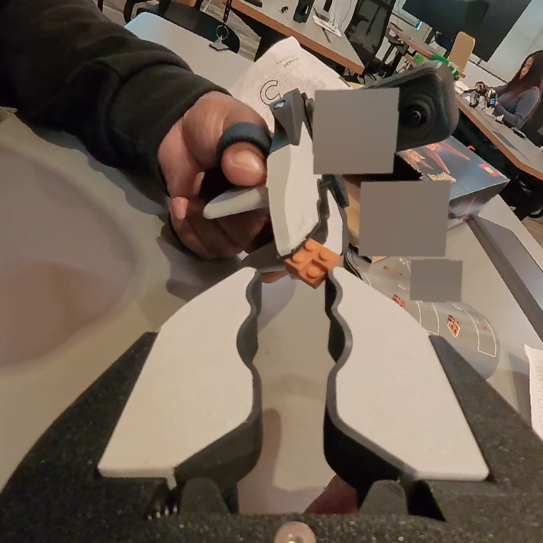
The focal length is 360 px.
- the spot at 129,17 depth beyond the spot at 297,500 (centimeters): 185
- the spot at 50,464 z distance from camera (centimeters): 6
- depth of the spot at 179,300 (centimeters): 25
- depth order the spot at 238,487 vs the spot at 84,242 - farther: spot at 84,242
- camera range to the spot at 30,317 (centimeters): 20
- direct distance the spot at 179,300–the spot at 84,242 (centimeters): 7
